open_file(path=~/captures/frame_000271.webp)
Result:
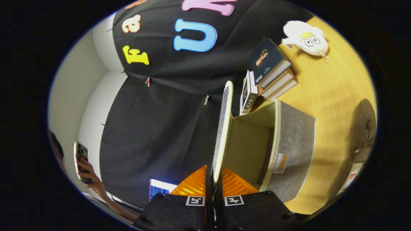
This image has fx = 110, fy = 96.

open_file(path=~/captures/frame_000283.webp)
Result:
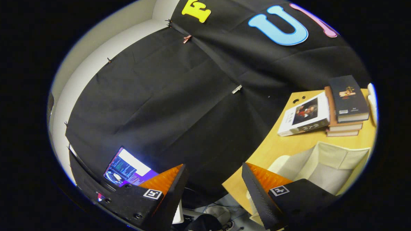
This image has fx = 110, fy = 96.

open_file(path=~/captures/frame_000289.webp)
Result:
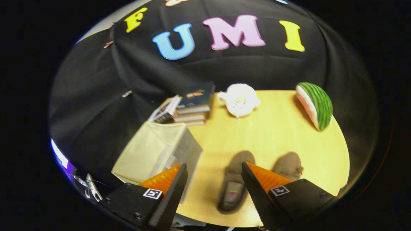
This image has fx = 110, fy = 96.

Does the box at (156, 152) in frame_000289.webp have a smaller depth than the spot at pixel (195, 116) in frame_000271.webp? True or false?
true
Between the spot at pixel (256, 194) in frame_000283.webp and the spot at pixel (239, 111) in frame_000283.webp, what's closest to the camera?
the spot at pixel (256, 194) in frame_000283.webp
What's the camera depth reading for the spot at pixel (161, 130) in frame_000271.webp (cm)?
103.9 centimetres
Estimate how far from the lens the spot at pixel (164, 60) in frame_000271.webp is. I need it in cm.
82.8 centimetres
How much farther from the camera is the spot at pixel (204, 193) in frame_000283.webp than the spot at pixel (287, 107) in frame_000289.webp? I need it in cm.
36.8 centimetres
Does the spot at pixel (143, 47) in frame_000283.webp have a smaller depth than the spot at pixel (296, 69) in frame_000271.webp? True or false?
false
